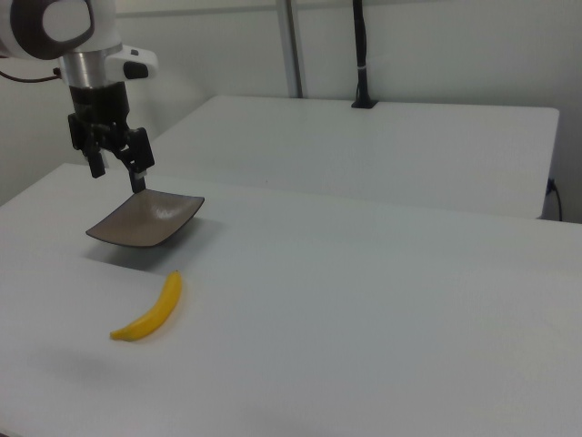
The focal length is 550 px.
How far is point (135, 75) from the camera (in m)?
0.757
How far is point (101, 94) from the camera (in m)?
0.757
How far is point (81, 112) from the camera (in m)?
0.773
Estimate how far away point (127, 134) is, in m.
0.778
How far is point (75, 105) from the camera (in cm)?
77.6
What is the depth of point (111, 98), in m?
0.768
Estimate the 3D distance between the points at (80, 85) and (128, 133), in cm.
8.8
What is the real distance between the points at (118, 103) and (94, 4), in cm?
13.6
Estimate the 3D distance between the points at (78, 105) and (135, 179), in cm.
13.2
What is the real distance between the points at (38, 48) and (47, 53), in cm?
1.3
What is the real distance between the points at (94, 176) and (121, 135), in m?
0.123
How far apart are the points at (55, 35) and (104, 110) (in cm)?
14.5
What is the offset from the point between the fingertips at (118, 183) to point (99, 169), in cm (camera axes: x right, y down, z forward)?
-3.5, -2.3, 1.5
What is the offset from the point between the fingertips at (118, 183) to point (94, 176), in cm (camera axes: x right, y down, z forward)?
-4.2, -1.2, 1.1
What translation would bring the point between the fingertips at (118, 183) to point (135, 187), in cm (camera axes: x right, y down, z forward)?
3.7, 0.8, -3.5
